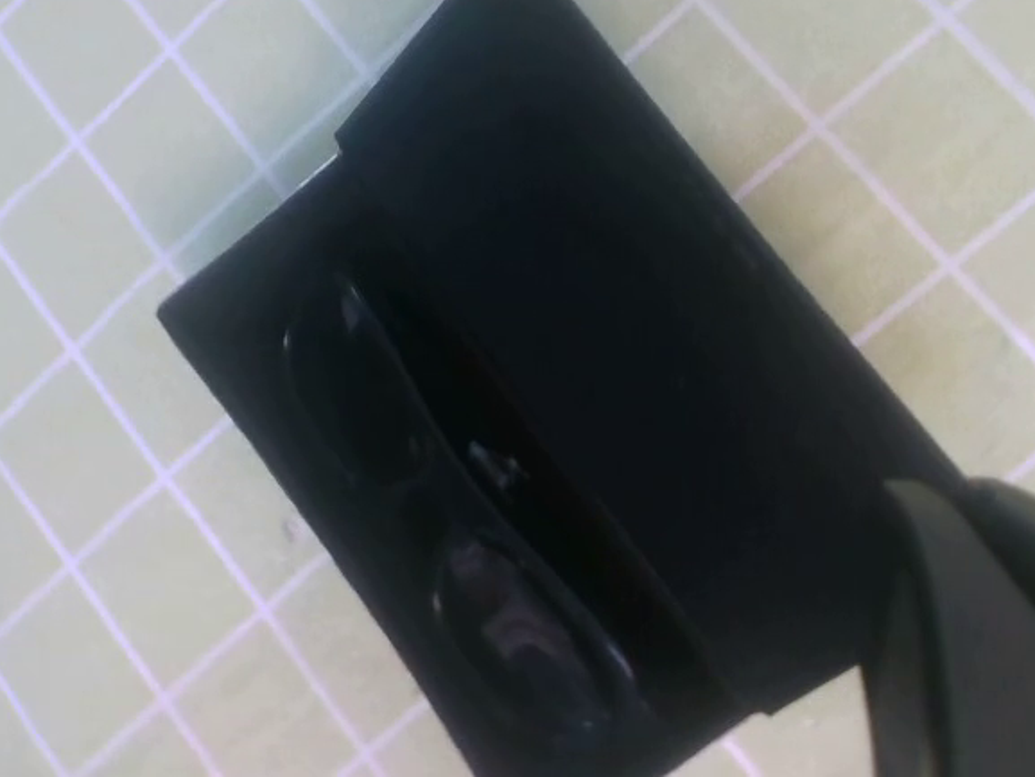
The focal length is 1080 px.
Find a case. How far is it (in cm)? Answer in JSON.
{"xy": [628, 331], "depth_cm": 24.4}
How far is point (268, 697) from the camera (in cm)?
31.9
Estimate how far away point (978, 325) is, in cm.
28.0
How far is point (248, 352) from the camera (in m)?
0.279
